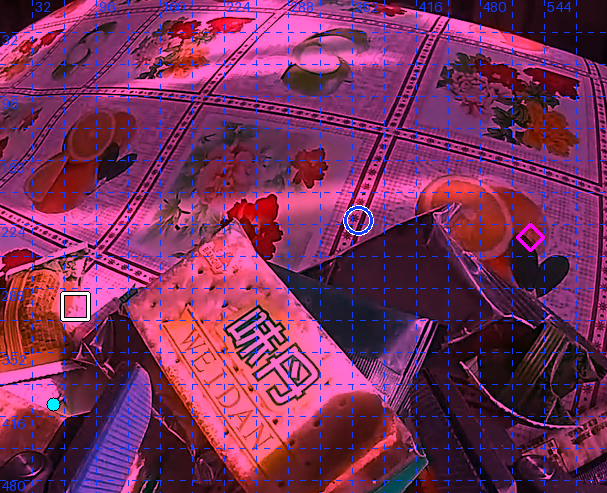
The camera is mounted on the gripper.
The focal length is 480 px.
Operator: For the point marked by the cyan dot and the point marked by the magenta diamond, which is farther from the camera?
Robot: The point marked by the magenta diamond.
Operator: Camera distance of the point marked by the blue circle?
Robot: 22.6 centimeters.
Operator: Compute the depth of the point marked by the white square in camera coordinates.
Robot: 21.0 centimeters.
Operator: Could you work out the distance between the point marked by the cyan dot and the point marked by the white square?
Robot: 5.3 centimeters.
